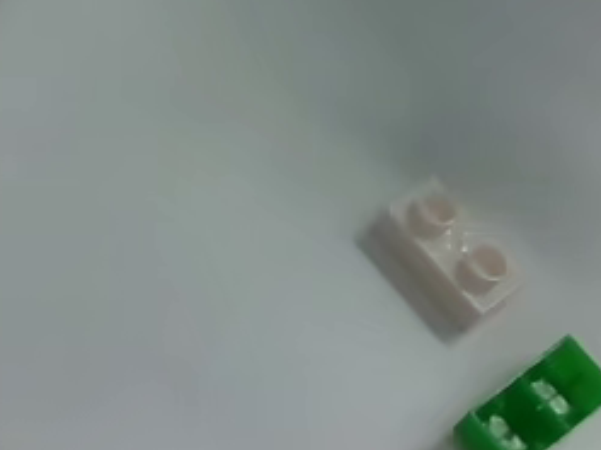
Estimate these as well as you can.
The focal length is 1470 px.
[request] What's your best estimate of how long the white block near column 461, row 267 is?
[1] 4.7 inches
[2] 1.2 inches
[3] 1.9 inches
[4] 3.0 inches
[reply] 2
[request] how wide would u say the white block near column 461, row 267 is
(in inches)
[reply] 0.7 inches
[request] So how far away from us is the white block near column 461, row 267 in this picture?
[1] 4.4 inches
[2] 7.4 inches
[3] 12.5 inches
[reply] 3
